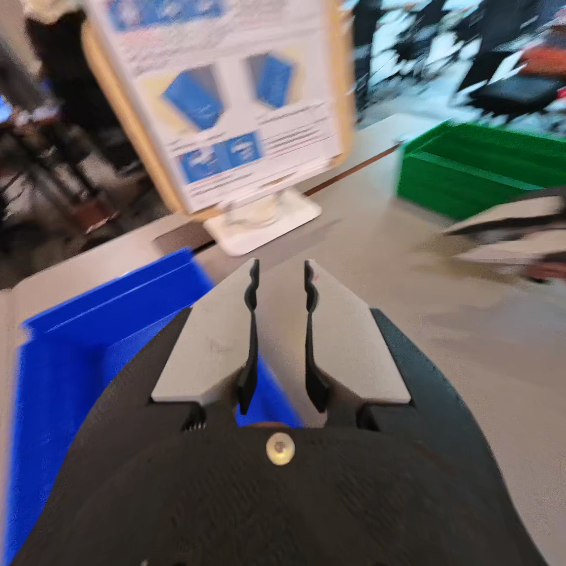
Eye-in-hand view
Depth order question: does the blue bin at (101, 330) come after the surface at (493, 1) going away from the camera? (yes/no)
No
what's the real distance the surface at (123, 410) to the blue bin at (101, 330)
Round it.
36 cm
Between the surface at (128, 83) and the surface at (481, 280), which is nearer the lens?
The surface at (128, 83)
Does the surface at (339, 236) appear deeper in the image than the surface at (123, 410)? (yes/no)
Yes
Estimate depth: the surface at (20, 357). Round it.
26 cm
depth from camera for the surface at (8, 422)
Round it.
31 cm
